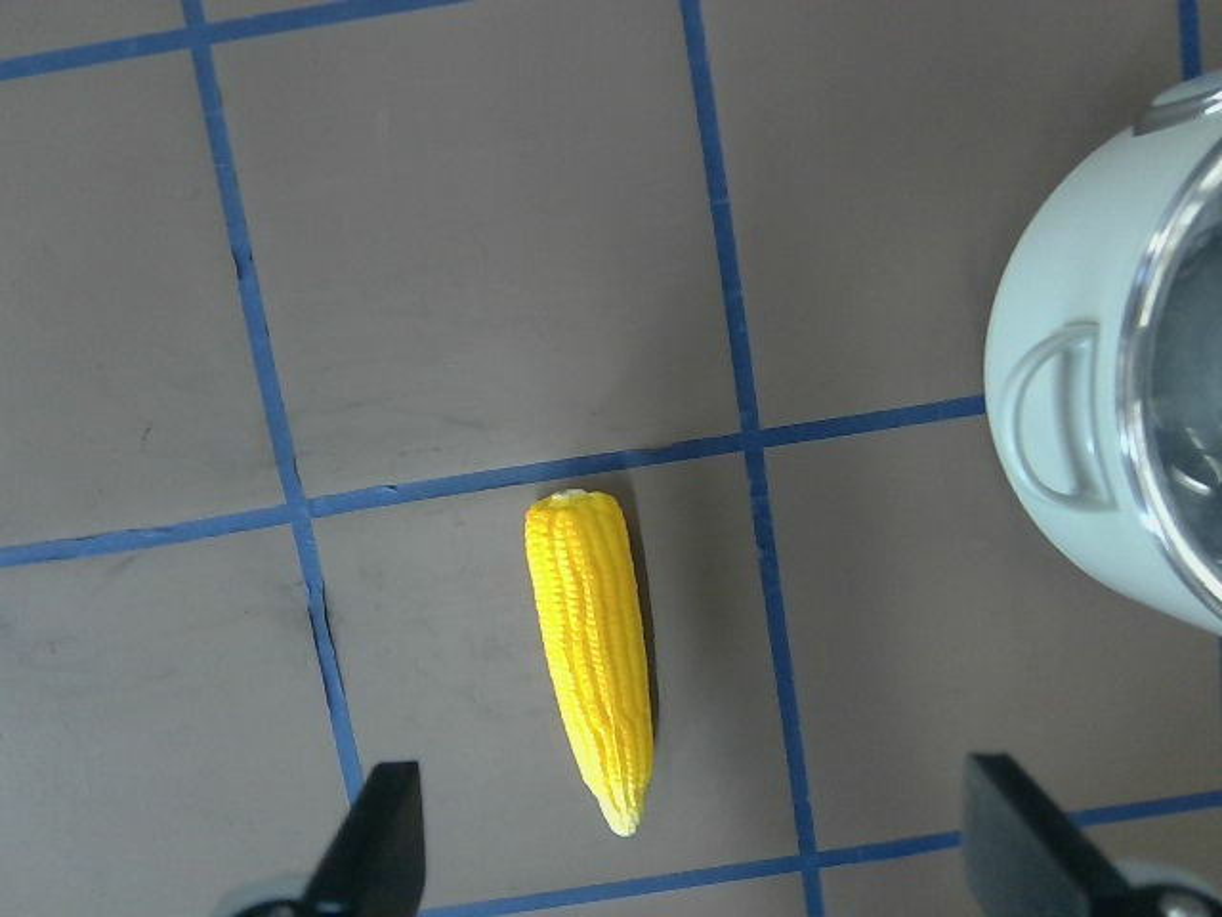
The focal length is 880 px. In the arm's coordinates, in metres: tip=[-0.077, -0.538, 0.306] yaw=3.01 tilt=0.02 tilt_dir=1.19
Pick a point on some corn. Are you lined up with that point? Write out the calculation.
Corn: at (579, 554)
Where the gripper would land: (643, 496)
Error right in the image ≈ -0.032 m
Error up in the image ≈ -0.020 m
Image right, in the arm's axes = (cos(yaw), sin(yaw)) = (cos(3.01), sin(3.01)) = (-0.991, 0.131)
Image up, in the arm's axes = (-sin(yaw), cos(yaw)) = (-0.131, -0.991)
Move = error right × image right + error up × image up = -0.032 × (-0.991, 0.131) + (-0.020) × (-0.131, -0.991) = (0.034, 0.016) m
Target = tip + move = (-0.077, -0.538) + (0.034, 0.016) = (-0.043, -0.522) m
Distance to move = √(0.034² + 0.016²) = 0.038 m
Lined up (within 0.02 m)? 0.038 ≥ 0.02, so no
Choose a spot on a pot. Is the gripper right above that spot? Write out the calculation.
Pot: at (1104, 325)
Where the gripper would land: (643, 496)
Error right in the image ≈ 0.167 m
Error up in the image ≈ 0.084 m
Image right, in the arm's axes = (cos(yaw), sin(yaw)) = (cos(3.01), sin(3.01)) = (-0.991, 0.131)
Image up, in the arm's axes = (-sin(yaw), cos(yaw)) = (-0.131, -0.991)
Move = error right × image right + error up × image up = 0.167 × (-0.991, 0.131) + 0.084 × (-0.131, -0.991) = (-0.177, -0.061) m
Target = tip + move = (-0.077, -0.538) + (-0.177, -0.061) = (-0.254, -0.599) m
Distance to move = √((-0.177)² + (-0.061)²) = 0.187 m
Lined up (within 0.02 m)? 0.187 ≥ 0.02, so no
